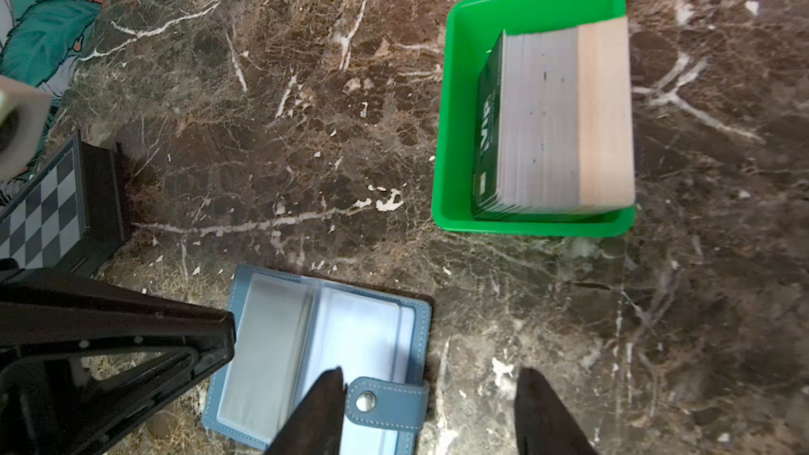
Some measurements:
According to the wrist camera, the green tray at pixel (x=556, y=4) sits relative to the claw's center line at 3 inches up.
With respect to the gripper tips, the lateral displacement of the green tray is 3 inches to the right.
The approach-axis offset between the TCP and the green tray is 7 inches.
